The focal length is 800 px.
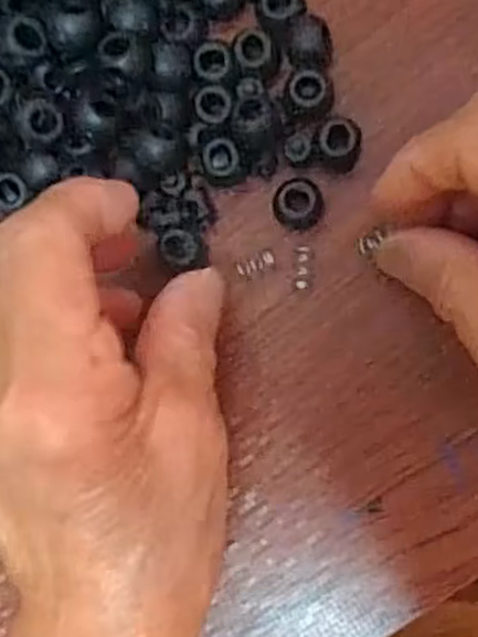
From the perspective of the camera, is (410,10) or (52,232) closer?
(52,232)

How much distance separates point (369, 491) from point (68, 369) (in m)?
0.119

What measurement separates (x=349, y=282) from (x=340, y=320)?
13 mm

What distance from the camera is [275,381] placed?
0.259 meters

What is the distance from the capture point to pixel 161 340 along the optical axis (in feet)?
0.706

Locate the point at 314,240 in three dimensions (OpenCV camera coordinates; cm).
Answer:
(2.4, -2.5, 26.1)

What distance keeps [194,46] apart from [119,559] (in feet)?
0.525

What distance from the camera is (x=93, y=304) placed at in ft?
0.605

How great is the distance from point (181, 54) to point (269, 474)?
5.23 inches

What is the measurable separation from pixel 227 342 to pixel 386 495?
7.2 centimetres

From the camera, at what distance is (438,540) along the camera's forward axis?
247 millimetres

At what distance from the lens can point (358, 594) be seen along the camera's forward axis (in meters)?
0.249

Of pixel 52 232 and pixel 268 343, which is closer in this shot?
pixel 52 232

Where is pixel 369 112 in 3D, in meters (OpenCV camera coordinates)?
(0.042, -0.065, 0.264)

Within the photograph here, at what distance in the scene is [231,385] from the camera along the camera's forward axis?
0.263 metres

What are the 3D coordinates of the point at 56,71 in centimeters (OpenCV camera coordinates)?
(-5.5, -7.4, 26.2)

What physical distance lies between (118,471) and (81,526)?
0.051ft

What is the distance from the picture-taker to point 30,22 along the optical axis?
0.257 metres

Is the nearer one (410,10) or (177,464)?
(177,464)

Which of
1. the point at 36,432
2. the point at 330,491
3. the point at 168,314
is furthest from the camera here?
the point at 330,491

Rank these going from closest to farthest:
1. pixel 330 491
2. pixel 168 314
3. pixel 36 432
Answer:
pixel 36 432, pixel 168 314, pixel 330 491

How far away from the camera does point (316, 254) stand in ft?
0.855

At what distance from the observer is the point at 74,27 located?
0.252m
